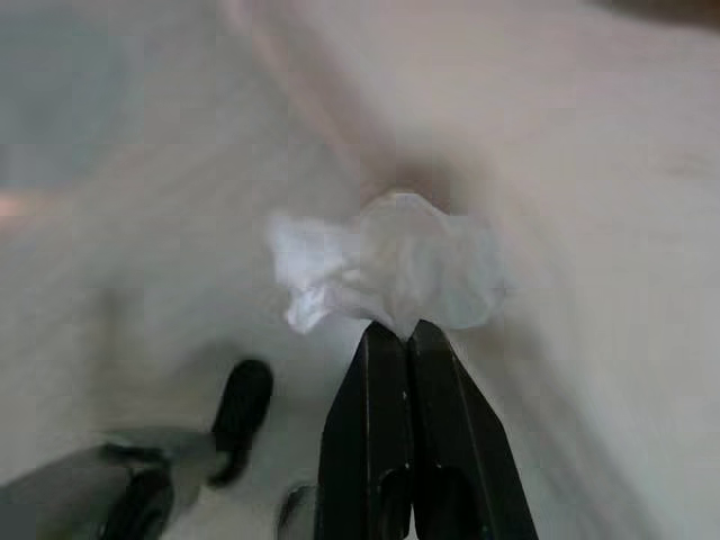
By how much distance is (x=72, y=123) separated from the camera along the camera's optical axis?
791 millimetres

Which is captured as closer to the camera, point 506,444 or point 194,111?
point 506,444

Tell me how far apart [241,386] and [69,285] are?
0.372 metres

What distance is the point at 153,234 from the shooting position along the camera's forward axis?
2.479 ft

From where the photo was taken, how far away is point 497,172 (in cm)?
19.3

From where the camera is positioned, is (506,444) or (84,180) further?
(84,180)

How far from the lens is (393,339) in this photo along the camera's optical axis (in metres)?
0.090

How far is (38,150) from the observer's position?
79.4 centimetres

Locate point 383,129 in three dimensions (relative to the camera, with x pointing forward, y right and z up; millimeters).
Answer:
(206, 10, 61)

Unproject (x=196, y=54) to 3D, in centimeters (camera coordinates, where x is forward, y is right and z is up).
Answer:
(78.0, -28.3, 36.2)

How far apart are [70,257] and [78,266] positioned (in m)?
0.022

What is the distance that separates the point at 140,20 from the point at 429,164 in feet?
2.713

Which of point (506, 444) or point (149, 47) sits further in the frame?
point (149, 47)

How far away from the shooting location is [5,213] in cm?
79.4

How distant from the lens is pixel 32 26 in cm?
81.4

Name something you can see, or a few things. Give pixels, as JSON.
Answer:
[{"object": "crumpled white tissue", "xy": [389, 271]}]

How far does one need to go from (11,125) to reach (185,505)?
0.761m

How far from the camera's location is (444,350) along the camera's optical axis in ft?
0.281
